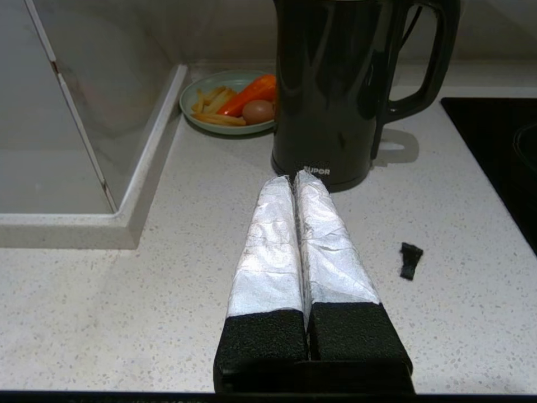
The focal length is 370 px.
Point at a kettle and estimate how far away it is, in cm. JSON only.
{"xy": [339, 34], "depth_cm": 34.8}
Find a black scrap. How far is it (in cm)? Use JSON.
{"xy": [411, 252], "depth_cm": 41.2}
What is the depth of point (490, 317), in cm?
35.6
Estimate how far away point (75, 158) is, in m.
0.348
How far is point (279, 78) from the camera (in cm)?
42.1
